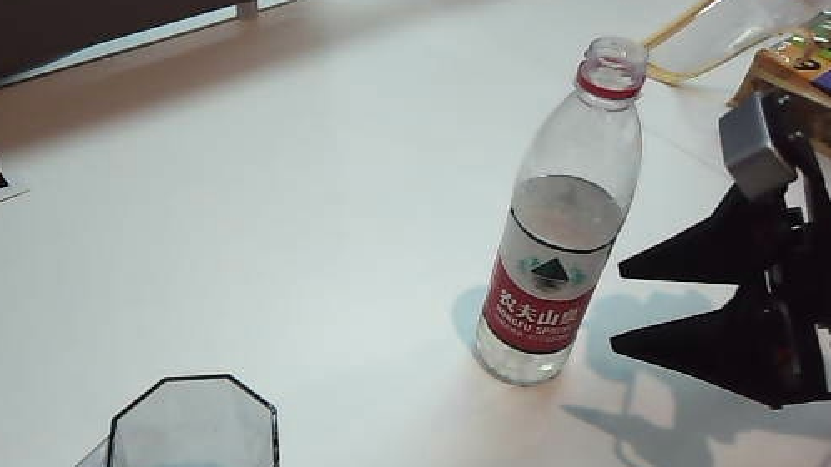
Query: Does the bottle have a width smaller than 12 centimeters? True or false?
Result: true
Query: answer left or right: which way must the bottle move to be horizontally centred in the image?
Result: left
